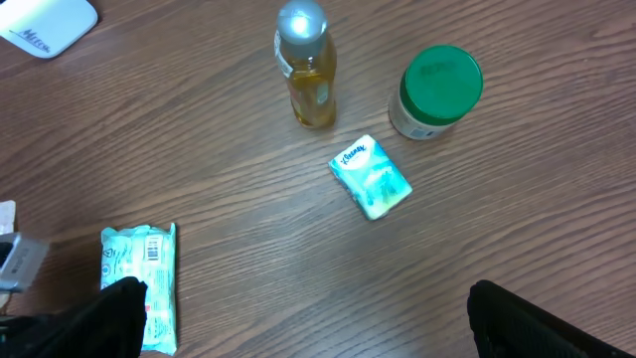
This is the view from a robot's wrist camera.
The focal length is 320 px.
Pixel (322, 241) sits thirty-four centimetres from the camera.
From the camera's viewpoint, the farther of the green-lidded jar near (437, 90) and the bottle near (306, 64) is the green-lidded jar.
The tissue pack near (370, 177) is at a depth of thirty-two centimetres.
